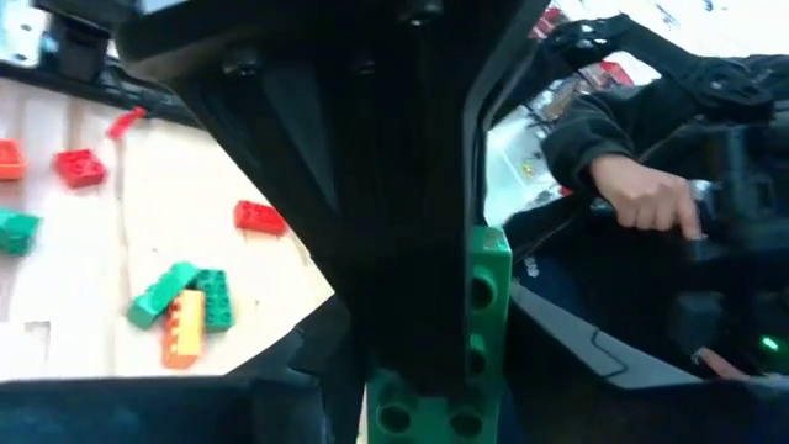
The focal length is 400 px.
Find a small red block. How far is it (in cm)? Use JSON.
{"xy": [80, 168], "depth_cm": 39.5}
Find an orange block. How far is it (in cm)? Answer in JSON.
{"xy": [181, 350], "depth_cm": 34.6}
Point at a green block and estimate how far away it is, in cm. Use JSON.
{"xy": [149, 306], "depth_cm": 35.0}
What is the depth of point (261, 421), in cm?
3.9
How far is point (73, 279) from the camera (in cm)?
35.3
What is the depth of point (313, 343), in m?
0.07
